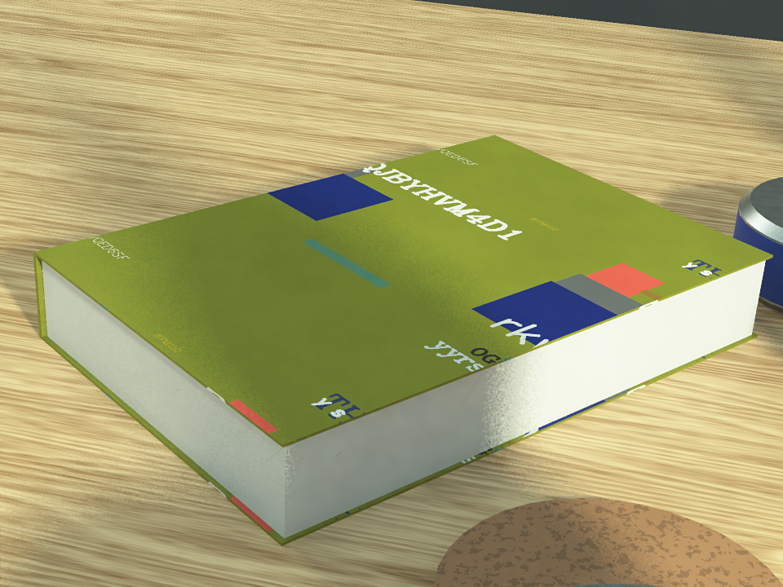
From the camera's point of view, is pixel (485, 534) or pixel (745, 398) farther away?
It would be pixel (745, 398).
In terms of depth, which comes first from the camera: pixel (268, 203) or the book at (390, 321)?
Should be the book at (390, 321).
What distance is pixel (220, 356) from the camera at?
Roughly 43.0 centimetres.
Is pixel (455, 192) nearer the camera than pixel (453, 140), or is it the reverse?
Pixel (455, 192) is the nearer one.
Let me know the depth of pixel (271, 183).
Its depth is about 65.2 centimetres.
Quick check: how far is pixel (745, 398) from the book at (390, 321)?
~13.6 centimetres
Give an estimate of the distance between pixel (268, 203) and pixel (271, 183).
11.3 centimetres or so.
